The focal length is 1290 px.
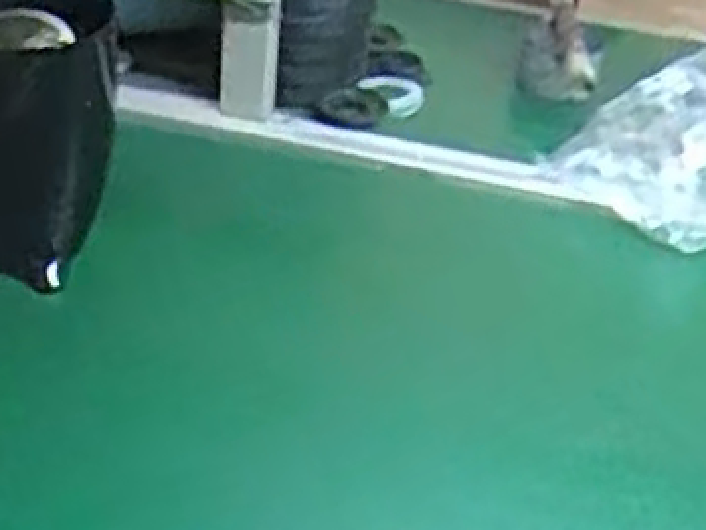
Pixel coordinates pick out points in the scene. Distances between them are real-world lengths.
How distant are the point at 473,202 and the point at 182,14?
0.328 meters

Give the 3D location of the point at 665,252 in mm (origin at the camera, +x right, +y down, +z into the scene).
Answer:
(243, -10, 1032)

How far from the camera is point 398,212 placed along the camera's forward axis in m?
1.075

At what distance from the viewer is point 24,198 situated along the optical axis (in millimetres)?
891

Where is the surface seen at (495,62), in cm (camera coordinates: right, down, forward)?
(13.9, -20.0, 129.4)

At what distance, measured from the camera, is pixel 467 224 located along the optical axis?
107.5cm

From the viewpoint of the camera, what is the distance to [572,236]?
1058mm

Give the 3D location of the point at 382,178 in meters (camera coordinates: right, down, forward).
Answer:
(0.024, -0.072, 1.086)

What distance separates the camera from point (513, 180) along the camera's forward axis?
1078 millimetres

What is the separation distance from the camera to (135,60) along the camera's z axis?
1.217 meters

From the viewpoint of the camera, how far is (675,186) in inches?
40.25

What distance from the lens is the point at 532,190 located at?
42.22 inches

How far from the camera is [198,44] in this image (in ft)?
4.005
